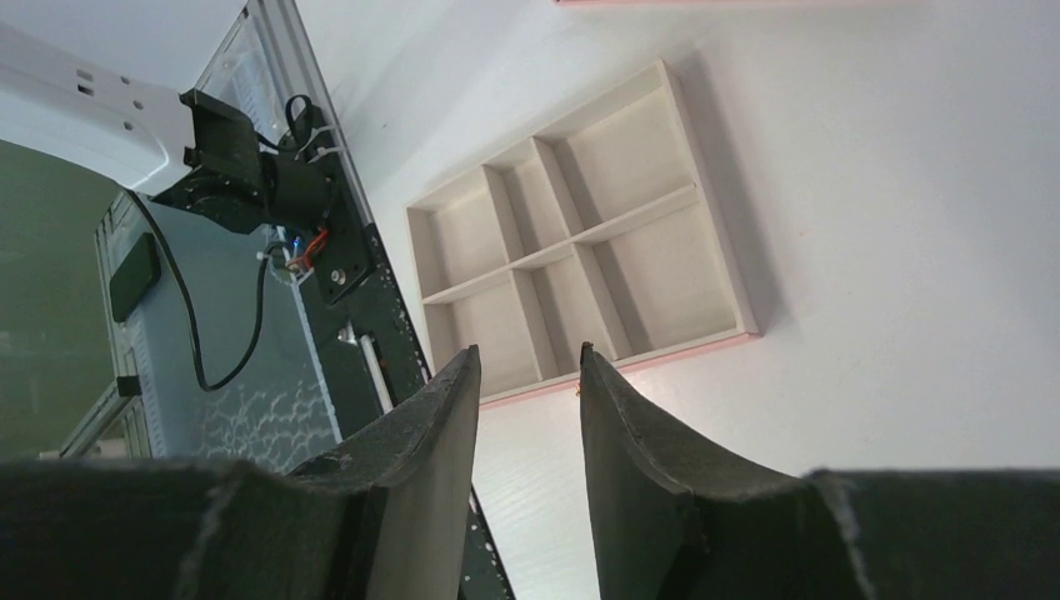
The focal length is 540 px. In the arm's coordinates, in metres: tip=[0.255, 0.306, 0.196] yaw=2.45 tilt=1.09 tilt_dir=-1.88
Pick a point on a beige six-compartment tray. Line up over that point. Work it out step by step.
Beige six-compartment tray: at (571, 253)
Going straight down, the gripper lands at: (716, 350)
Gap right in the image ≈ -0.092 m
Gap up in the image ≈ 0.061 m
Image right, in the arm's axes = (cos(yaw), sin(yaw)) = (cos(2.45), sin(2.45)) = (-0.770, 0.638)
Image up, in the arm's axes = (-sin(yaw), cos(yaw)) = (-0.638, -0.770)
Move = gap right · image right + gap up · image up = -0.092 · (-0.770, 0.638) + 0.061 · (-0.638, -0.770) = (0.032, -0.106) m
Target = tip + move = (0.255, 0.306) + (0.032, -0.106) = (0.287, 0.200) m
Length of the move = √(0.032² + (-0.106)²) = 0.111 m
Lined up already (within 0.02 m)? 0.111 ≥ 0.02, so no
